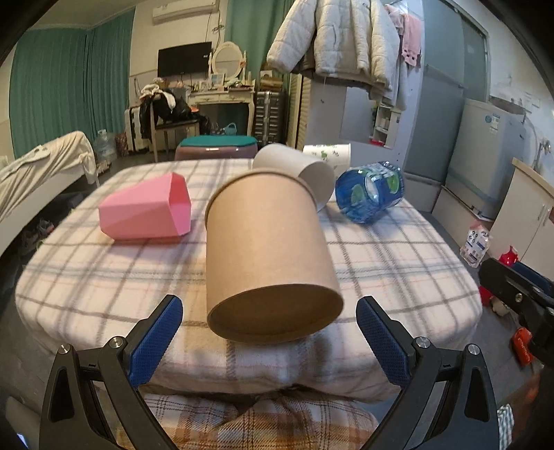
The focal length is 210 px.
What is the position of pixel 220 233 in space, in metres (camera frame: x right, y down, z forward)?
(-0.026, -0.002, 0.115)

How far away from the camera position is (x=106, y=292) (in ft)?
0.473

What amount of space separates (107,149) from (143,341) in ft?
9.717

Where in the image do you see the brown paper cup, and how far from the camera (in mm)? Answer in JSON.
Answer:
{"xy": [268, 256], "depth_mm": 93}

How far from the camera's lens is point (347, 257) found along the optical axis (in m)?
0.202

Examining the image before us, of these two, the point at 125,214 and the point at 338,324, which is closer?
the point at 338,324

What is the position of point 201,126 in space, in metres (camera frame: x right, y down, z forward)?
(-0.564, -0.926, 1.561)

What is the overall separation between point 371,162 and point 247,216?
4.491ft

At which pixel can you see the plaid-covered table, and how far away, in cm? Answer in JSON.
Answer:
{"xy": [398, 263], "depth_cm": 19.7}

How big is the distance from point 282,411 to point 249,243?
0.499 feet

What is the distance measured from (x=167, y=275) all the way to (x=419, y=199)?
1.817m

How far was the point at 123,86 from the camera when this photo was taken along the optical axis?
1948 millimetres

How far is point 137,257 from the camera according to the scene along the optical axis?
0.184m

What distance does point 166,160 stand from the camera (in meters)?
1.955

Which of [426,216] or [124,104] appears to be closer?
[426,216]

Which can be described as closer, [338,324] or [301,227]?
[301,227]

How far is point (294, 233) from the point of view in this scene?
0.105 metres

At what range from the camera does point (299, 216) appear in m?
0.117

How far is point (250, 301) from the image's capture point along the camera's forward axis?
104 millimetres
